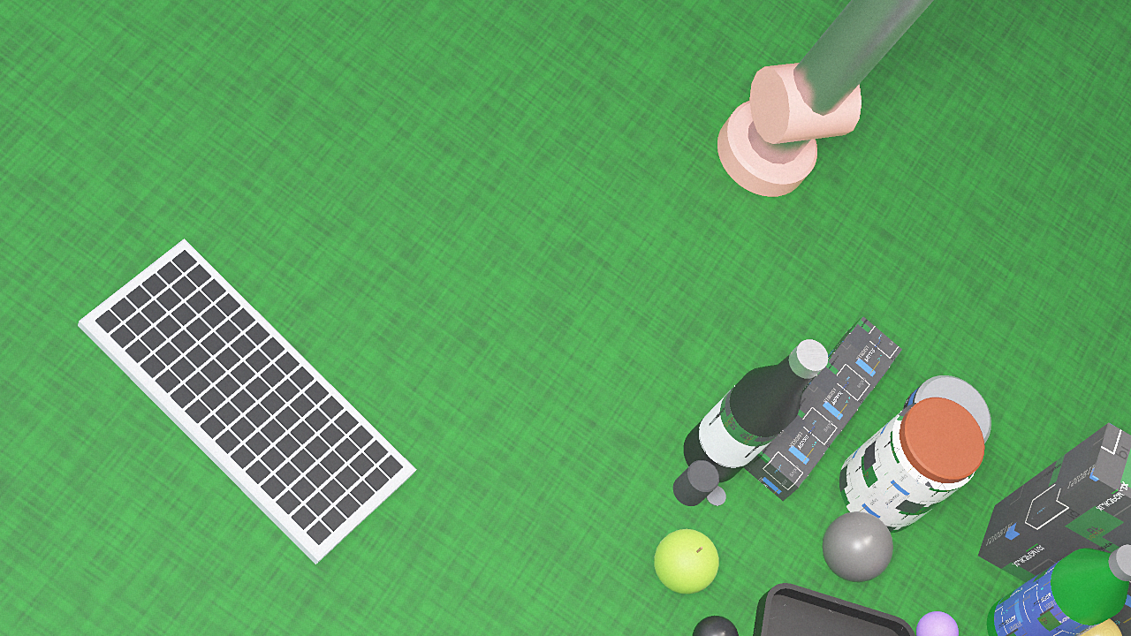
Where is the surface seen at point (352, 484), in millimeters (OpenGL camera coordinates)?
(-190, -148, -1972)

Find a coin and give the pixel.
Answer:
[717, 496]

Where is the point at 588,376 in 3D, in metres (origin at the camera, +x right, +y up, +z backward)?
(0.022, -0.056, -2.120)

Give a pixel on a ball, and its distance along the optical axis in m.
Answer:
[857,547], 2.063 m

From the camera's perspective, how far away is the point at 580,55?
2281mm

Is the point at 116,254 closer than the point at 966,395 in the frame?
Yes

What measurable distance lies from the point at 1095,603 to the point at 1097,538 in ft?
0.27

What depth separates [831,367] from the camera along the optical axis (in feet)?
7.12

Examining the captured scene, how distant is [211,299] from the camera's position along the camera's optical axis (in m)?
2.01

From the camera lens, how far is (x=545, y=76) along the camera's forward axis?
7.398ft

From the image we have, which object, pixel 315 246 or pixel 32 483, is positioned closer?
pixel 32 483

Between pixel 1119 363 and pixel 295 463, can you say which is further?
pixel 1119 363

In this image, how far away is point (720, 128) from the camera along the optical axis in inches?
90.52

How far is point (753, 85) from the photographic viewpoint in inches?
87.09

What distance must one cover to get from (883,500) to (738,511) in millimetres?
137

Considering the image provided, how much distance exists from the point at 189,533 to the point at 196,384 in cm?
13.5

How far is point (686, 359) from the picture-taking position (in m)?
2.16

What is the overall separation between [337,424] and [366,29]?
439 millimetres

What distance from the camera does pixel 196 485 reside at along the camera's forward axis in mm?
1943
